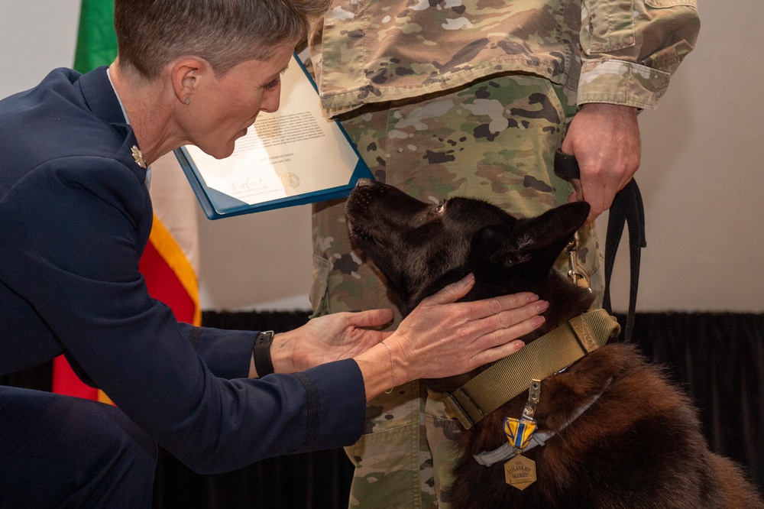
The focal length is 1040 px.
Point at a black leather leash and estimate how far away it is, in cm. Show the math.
Position in the image: (616, 224)
Endpoints: (574, 157), (629, 340)
Size in pixels = sqrt((629 - 574)^2 + (340 - 157)^2) = 191 px
Physical size: about 22.9 cm
Depth = focal length * physical size / size in pixels = 1040 * 22.9 / 191 = 124.7 cm
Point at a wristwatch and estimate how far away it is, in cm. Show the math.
Position in the image: (263, 353)
Endpoints: (261, 377), (264, 331)
Size in pixels = sqrt((264 - 261)^2 + (377 - 331)^2) = 46 px
Physical size: about 5.7 cm
Depth = focal length * physical size / size in pixels = 1040 * 5.7 / 46 = 128.9 cm
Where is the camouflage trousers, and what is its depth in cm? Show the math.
Position in the image: (439, 167)
Endpoints: (366, 507), (485, 82)
Size in pixels = sqrt((485 - 366)^2 + (507 - 82)^2) = 441 px
Physical size: about 53.3 cm
Depth = focal length * physical size / size in pixels = 1040 * 53.3 / 441 = 125.7 cm
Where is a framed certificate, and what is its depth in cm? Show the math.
Position in the image: (277, 157)
Endpoints: (195, 192), (343, 130)
Size in pixels = sqrt((343 - 195)^2 + (192 - 130)^2) = 160 px
Physical size: about 20.0 cm
Depth = focal length * physical size / size in pixels = 1040 * 20.0 / 160 = 130.0 cm
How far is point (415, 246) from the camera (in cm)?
118.0
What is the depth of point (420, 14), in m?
1.244
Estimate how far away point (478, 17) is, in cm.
123.5
